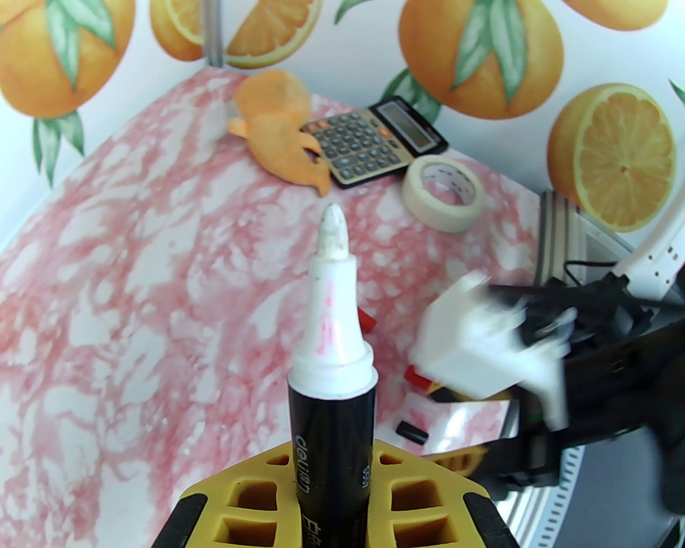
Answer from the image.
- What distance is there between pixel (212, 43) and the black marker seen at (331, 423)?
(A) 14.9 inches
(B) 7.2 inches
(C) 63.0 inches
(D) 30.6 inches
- D
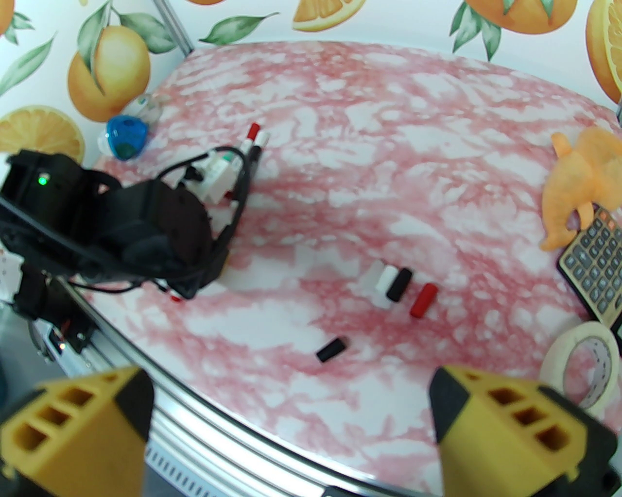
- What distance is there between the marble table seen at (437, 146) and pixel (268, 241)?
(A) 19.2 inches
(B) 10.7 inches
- B
